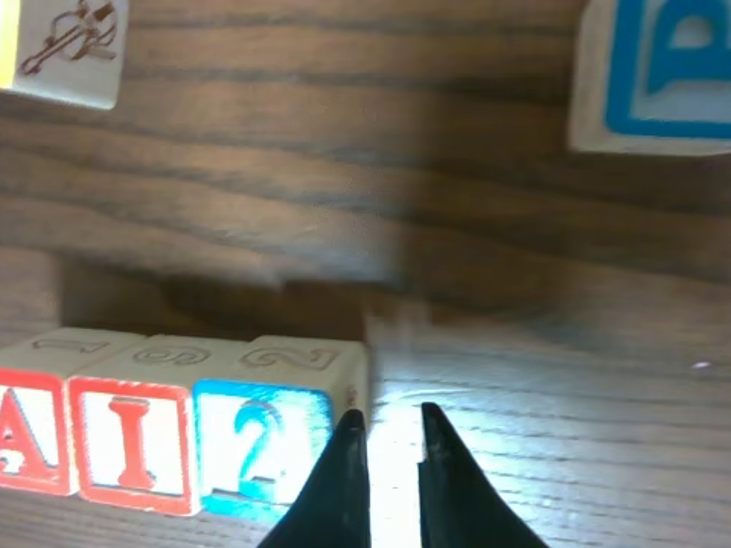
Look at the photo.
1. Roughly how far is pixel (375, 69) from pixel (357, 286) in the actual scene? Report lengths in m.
0.050 m.
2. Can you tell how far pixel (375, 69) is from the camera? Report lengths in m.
0.111 m.
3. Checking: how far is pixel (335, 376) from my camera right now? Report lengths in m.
0.100 m.
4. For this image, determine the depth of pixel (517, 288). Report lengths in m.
0.112 m.
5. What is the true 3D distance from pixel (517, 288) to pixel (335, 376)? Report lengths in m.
0.046 m.
